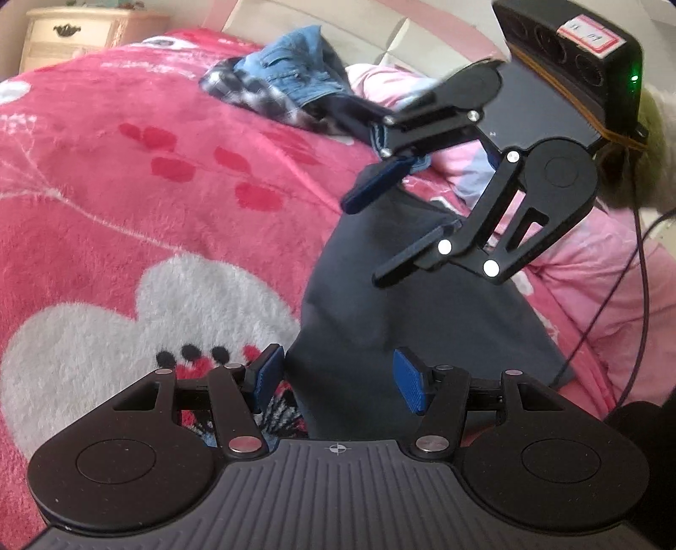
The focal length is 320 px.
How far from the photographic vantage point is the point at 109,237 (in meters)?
0.159

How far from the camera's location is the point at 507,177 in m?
0.138

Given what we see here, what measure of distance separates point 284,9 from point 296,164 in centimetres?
102.9

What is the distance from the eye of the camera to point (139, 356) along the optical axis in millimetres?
130

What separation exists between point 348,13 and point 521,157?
121.4 cm

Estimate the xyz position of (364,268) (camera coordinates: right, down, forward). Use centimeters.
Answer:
(1.8, -0.7, 22.7)

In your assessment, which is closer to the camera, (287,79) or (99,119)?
(99,119)

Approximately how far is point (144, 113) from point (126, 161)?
0.403 ft

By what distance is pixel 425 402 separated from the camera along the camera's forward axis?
0.098 metres

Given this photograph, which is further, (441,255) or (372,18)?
(372,18)

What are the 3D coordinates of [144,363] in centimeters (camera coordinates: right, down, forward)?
(-9.5, 4.2, 12.9)

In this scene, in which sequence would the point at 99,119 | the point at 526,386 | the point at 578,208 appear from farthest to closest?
the point at 99,119 > the point at 578,208 > the point at 526,386

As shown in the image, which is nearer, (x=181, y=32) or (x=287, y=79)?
(x=287, y=79)

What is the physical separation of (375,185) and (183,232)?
0.437 ft

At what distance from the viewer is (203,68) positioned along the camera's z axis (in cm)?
49.4

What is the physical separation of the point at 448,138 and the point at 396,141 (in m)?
0.032

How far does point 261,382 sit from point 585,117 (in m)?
0.197

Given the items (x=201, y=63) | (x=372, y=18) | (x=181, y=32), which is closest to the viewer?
(x=201, y=63)

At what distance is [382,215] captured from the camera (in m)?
0.270

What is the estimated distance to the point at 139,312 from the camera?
14.4cm

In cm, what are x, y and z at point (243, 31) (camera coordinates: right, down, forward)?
(-36.0, -92.8, 88.0)

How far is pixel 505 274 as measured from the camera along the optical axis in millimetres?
134

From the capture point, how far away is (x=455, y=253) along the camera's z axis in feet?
0.489
